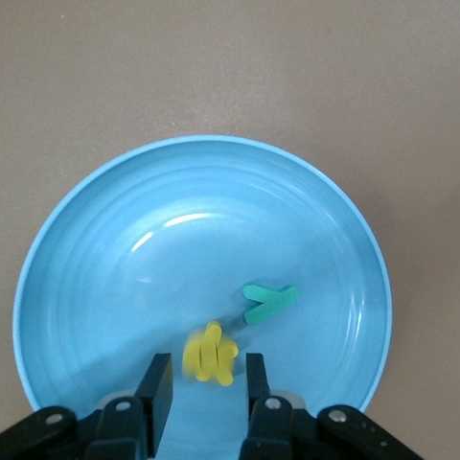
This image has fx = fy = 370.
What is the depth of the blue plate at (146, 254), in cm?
19.1
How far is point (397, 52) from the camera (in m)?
0.222
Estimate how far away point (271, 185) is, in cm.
20.7
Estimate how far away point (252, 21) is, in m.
0.211
